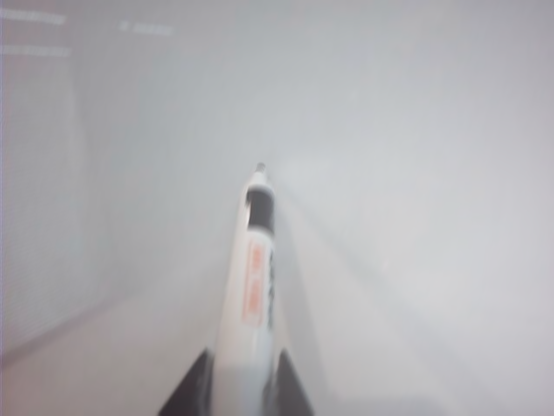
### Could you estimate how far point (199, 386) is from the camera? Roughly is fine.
The camera sees point (199, 386) at a depth of 3 inches.

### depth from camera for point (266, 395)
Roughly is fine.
In camera coordinates, point (266, 395) has a depth of 3 inches.

